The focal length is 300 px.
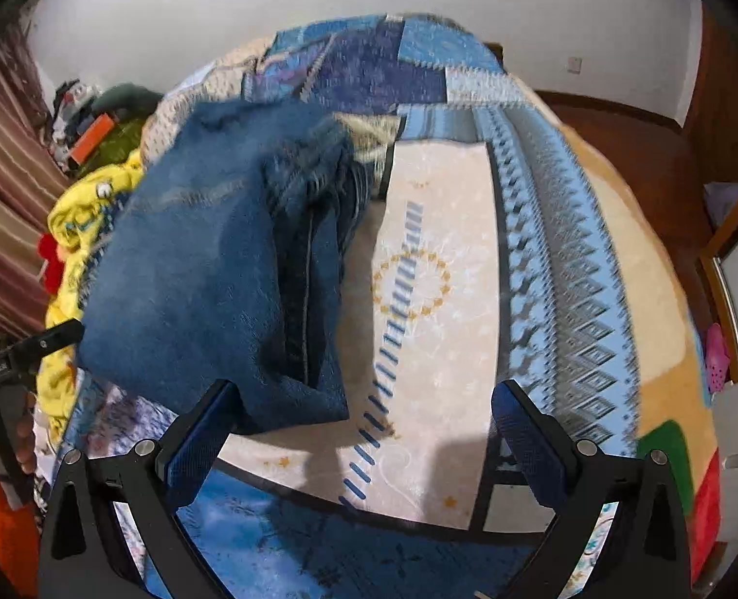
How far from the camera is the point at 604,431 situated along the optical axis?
4.19 inches

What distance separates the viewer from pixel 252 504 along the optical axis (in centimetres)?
12.0

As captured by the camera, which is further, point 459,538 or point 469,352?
point 469,352

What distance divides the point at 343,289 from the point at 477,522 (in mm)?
156

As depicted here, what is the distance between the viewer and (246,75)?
17.19 inches

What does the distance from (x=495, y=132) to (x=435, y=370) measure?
241 millimetres

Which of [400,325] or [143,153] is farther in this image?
[143,153]

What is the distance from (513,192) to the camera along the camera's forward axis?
19.6 centimetres

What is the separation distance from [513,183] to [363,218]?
121 mm

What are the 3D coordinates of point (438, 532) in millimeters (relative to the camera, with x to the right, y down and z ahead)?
(34, 110, 107)

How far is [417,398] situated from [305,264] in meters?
0.091

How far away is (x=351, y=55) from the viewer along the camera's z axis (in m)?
0.361

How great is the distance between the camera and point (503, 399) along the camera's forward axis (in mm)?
97

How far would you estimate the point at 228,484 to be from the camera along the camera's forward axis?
128mm

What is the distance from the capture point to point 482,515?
0.357ft

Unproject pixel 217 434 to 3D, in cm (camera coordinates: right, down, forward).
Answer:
(-5.0, 4.5, 8.3)

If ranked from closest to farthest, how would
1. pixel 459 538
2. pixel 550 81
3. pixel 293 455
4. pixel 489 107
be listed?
pixel 459 538
pixel 293 455
pixel 489 107
pixel 550 81
